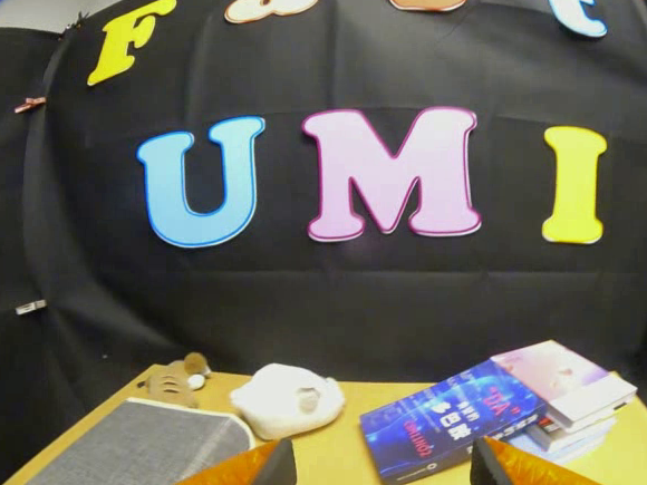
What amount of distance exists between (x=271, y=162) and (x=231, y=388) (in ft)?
1.901

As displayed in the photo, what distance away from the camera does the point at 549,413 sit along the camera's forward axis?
1.352 ft

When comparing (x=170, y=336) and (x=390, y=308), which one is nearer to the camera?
(x=390, y=308)

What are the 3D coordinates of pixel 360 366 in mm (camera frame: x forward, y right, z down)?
(819, 83, 335)

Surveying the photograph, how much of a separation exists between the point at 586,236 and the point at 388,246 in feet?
1.541

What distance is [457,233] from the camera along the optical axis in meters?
0.741

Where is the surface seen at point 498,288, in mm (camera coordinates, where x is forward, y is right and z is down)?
(743, 387, 110)

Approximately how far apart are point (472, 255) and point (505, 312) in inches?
7.00

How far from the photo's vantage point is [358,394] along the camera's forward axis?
70.4 cm

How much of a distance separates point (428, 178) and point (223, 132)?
47.6 cm

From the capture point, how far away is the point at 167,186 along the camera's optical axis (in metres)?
0.841

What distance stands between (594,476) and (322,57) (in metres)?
1.047

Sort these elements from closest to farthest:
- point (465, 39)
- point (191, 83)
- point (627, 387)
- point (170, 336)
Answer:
point (627, 387)
point (465, 39)
point (191, 83)
point (170, 336)

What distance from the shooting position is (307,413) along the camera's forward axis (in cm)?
53.5

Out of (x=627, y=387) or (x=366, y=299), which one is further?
(x=366, y=299)

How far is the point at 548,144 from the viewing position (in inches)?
26.66

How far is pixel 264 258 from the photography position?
823mm

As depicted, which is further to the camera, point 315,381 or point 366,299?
point 366,299

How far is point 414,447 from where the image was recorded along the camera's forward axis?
428mm

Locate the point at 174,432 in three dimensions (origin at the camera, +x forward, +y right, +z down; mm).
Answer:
(366, -196, 252)

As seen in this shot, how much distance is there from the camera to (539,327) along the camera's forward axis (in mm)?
736

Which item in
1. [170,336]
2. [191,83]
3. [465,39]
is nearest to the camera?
[465,39]

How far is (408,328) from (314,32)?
83.0 cm
